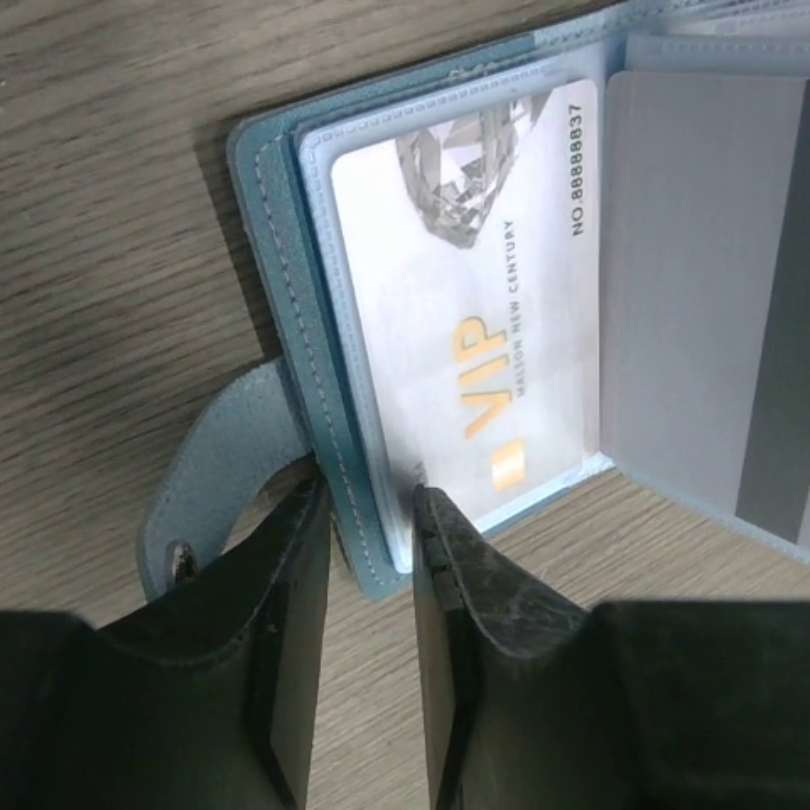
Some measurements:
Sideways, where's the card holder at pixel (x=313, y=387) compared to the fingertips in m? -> left: 0.009
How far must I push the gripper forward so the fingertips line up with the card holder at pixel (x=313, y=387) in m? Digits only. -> 0.006
